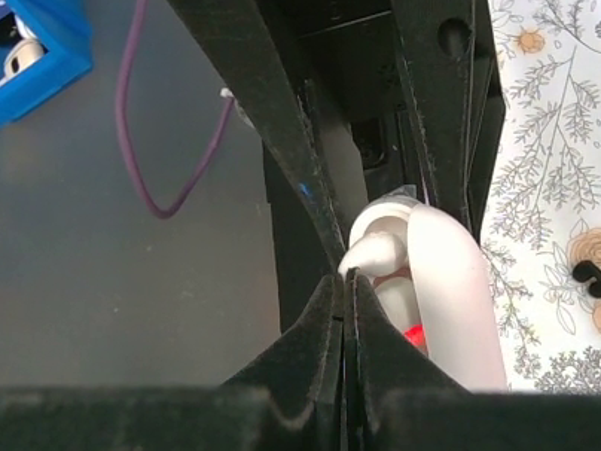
The image puts point x=521, y=224 at a depth of forty-one centimetres.
From where the picture was taken, point x=338, y=363 is about nine centimetres away.
Point x=560, y=215 appears at a camera distance of forty centimetres.
